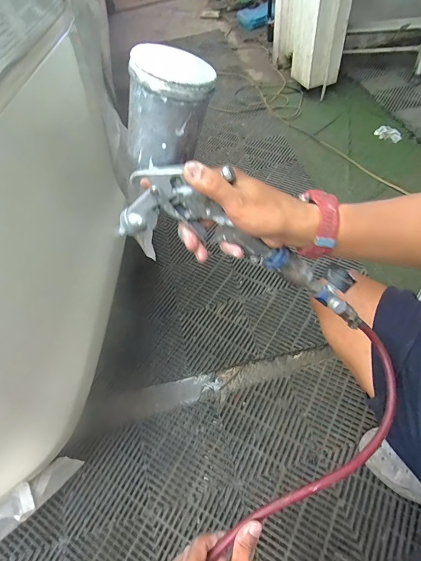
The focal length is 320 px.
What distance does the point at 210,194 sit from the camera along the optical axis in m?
0.31

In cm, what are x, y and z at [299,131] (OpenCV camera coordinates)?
(40.9, -68.1, 145.2)

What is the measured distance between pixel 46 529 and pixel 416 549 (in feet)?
2.55

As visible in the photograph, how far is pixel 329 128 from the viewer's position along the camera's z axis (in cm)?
142.5

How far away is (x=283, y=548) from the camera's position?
2.101ft

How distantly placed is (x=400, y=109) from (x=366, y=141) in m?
0.28

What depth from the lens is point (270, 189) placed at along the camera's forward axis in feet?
1.07

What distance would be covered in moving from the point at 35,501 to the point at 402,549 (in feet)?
2.25

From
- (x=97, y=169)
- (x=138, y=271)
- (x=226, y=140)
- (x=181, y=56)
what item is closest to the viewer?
(x=181, y=56)

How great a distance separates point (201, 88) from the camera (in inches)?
11.19

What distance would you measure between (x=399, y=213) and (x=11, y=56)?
1.751 feet

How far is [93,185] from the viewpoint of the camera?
69.5cm

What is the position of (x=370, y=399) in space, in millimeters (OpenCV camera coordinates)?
(270, 201, 535)

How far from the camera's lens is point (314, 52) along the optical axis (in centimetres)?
146.3

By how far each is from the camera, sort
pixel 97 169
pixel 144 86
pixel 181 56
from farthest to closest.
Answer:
1. pixel 97 169
2. pixel 181 56
3. pixel 144 86

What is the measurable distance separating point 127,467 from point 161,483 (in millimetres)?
96

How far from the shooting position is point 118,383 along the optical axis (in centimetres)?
84.1

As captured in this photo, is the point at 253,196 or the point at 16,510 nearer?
the point at 253,196

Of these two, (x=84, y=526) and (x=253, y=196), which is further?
(x=84, y=526)

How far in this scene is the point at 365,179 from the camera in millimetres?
1214

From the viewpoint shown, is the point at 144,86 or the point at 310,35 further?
the point at 310,35

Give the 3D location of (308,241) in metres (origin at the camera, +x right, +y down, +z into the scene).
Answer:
(0.107, -0.043, 0.346)

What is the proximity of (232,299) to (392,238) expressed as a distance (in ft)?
2.26
